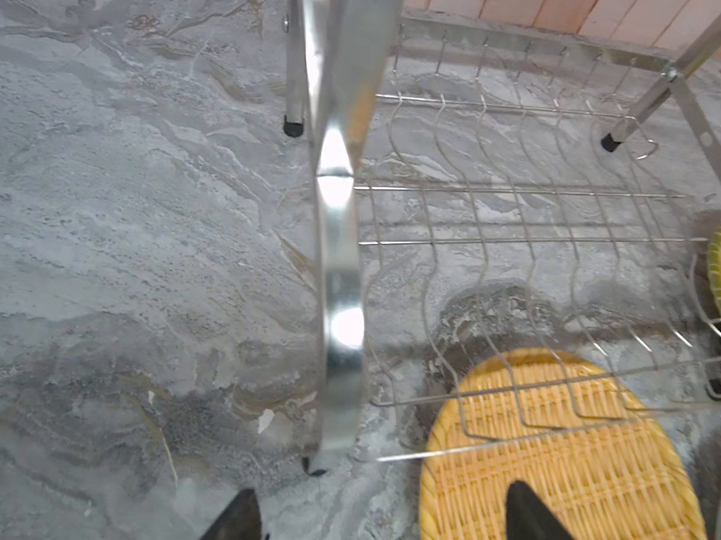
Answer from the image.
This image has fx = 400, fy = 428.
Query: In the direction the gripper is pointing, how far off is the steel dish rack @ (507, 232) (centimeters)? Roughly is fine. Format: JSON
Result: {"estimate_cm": 24}
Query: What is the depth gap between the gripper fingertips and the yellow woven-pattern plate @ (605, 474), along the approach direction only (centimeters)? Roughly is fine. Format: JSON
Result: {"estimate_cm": 11}
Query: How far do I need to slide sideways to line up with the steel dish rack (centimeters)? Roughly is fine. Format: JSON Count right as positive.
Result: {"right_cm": 10}
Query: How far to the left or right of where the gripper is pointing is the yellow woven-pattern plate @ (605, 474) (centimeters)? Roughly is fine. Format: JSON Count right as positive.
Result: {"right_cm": 14}
